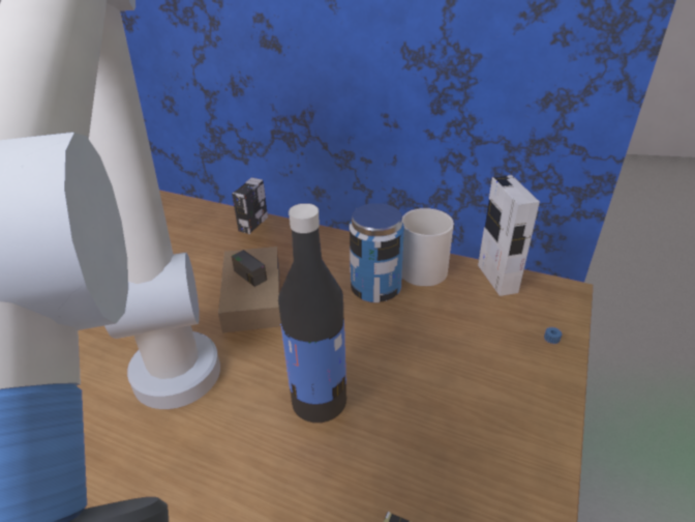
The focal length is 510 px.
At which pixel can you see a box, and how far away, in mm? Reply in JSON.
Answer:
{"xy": [507, 234], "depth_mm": 813}

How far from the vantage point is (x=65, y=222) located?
208 mm

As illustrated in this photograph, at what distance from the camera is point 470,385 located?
71.9cm

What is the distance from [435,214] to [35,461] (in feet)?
2.531

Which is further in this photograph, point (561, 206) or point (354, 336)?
point (561, 206)

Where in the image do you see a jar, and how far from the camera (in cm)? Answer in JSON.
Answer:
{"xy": [376, 252], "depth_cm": 79.6}

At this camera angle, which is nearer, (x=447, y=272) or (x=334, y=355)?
(x=334, y=355)

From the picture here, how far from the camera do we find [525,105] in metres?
0.971

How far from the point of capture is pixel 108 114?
54.8cm

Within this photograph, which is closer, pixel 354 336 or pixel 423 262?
pixel 354 336

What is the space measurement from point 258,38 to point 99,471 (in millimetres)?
894

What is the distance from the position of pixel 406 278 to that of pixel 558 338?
267mm

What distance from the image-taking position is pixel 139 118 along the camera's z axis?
0.576 m

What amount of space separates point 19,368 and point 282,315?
380 mm

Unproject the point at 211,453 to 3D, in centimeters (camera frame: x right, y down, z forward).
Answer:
(-17.0, 24.1, 64.3)

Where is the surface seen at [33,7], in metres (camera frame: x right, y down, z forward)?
(-0.216, -0.174, 0.355)

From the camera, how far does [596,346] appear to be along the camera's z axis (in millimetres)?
2055

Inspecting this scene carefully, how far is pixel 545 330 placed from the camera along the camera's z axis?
0.785 metres

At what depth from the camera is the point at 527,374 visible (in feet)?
2.406

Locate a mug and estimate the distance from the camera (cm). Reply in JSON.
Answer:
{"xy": [426, 250], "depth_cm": 85.3}

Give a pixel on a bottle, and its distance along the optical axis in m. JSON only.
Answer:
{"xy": [312, 324], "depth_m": 0.570}
